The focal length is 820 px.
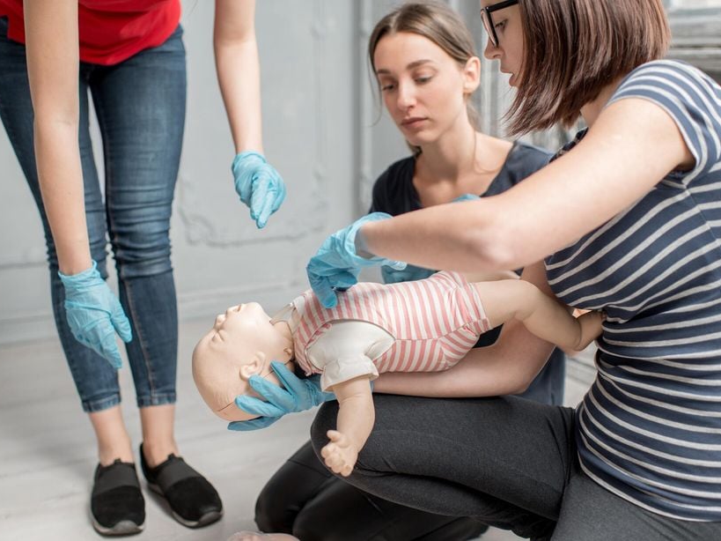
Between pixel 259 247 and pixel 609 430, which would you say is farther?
pixel 259 247

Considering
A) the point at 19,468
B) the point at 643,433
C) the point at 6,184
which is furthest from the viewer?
the point at 6,184

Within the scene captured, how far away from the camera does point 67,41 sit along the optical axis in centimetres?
125

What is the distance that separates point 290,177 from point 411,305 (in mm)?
2022

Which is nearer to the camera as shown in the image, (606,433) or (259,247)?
(606,433)

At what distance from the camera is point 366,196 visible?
3.29 metres

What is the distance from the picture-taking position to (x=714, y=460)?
3.38ft

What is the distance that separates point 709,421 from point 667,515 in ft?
0.44

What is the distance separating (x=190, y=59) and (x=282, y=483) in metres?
1.78

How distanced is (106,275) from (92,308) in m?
0.33

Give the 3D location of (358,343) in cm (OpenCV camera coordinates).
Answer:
(0, 10, 117)

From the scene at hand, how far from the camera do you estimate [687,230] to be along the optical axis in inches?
38.1

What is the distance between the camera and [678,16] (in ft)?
7.34

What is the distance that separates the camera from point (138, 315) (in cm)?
172

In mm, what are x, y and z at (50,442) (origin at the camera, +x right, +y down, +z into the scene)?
(-800, 444, 2096)

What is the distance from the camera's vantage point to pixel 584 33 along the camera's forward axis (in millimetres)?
989

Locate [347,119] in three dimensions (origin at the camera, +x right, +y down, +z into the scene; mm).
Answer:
(-53, -598, 3248)

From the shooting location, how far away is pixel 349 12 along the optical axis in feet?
10.3

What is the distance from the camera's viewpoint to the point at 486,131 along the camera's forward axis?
8.94ft

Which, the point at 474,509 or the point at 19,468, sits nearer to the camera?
the point at 474,509

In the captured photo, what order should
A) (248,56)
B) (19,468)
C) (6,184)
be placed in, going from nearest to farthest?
(248,56) → (19,468) → (6,184)

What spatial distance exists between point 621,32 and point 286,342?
2.16 feet

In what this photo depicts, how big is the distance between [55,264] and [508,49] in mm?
1053
